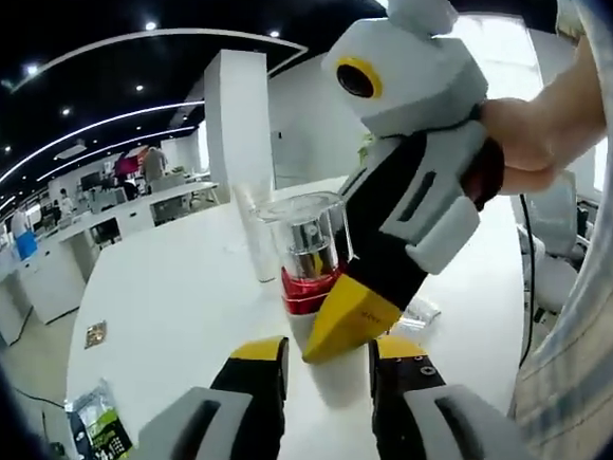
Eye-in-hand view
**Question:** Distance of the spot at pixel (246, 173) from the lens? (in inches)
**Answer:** 106.1 in

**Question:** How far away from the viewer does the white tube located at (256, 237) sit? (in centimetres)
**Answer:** 30.1 cm

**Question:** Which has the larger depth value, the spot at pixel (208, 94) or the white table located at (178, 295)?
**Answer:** the spot at pixel (208, 94)

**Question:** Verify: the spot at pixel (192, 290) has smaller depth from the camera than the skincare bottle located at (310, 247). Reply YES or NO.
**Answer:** NO

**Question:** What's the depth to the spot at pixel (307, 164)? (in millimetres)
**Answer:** 3275 mm

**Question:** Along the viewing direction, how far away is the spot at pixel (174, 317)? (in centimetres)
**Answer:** 29.5 cm

